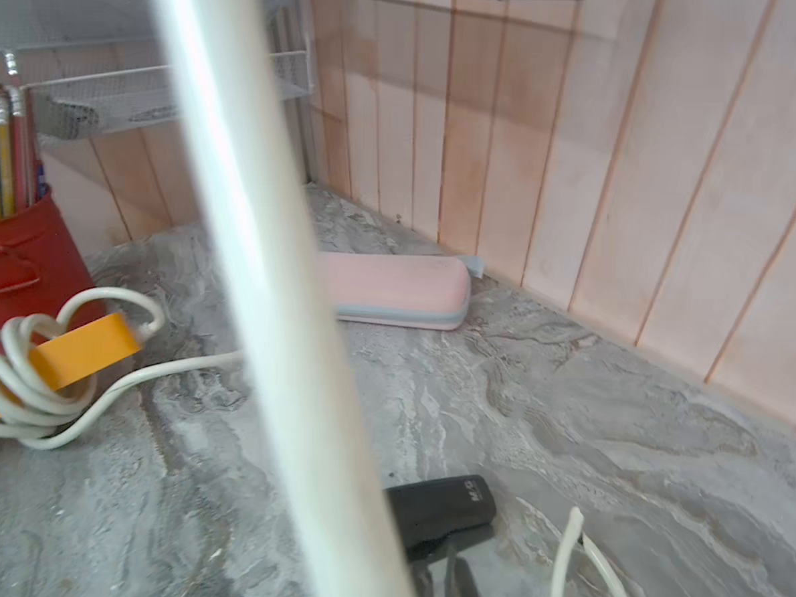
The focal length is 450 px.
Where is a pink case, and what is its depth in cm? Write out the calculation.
Location: (389, 290)
Endpoints: (394, 325), (396, 255)
Apparent size = sqrt((396 - 394)^2 + (325 - 255)^2) = 70 px
Physical size ≈ 6.9 cm
Depth = focal length * physical size / apparent size = 450 * 6.9 / 70 = 44.4 cm
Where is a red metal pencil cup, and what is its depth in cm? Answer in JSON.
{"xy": [10, 265], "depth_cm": 35.1}
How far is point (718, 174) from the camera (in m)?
0.36
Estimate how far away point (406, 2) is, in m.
0.50
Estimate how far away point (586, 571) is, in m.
0.27
